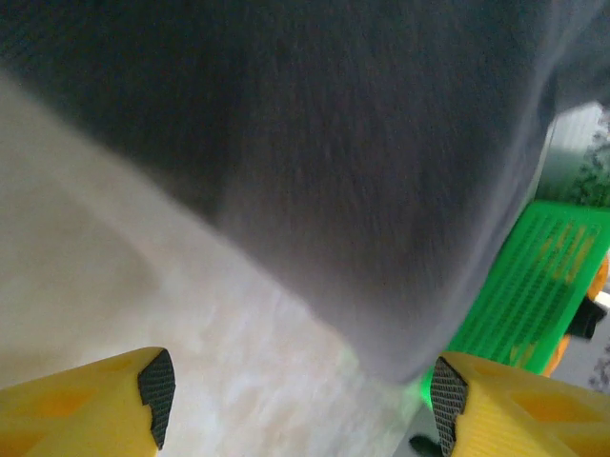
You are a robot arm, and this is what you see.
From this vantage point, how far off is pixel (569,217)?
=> 45.9 centimeters
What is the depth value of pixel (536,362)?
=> 38.4 centimeters
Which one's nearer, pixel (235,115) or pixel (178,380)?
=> pixel (235,115)
